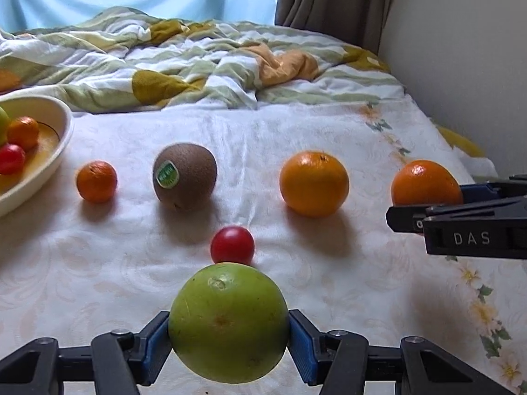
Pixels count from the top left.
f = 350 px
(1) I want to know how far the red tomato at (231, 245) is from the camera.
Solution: 23.1 centimeters.
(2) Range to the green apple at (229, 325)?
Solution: Roughly 11.7 centimeters from the viewpoint.
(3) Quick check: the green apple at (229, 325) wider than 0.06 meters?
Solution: nope
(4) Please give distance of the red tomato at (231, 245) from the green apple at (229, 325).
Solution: I get 11.7 centimeters.
